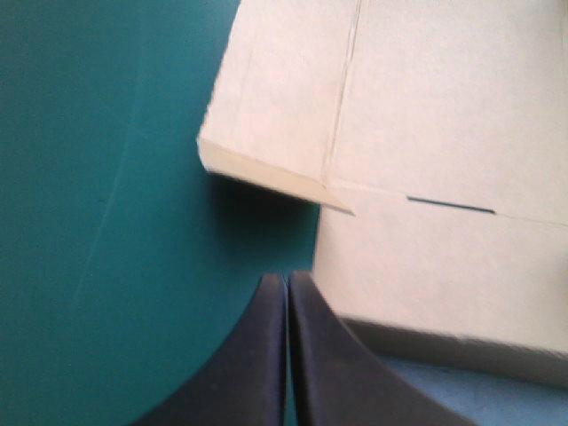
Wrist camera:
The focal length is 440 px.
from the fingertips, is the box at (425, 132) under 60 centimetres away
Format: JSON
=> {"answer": true}
